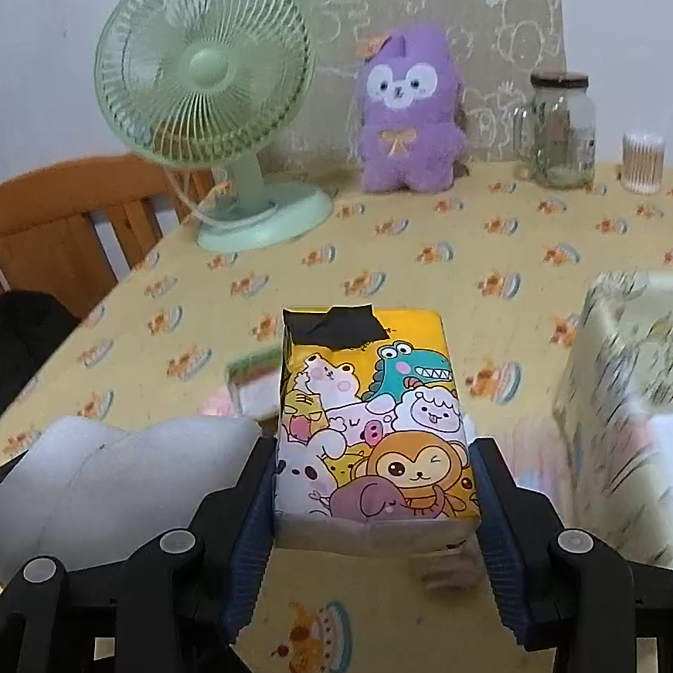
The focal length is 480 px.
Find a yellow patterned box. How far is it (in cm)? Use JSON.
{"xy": [372, 469], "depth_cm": 10.6}
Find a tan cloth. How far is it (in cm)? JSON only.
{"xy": [389, 671], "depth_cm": 16.2}
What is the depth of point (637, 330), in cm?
20.7
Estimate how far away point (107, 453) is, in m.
0.126
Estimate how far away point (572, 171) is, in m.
0.513
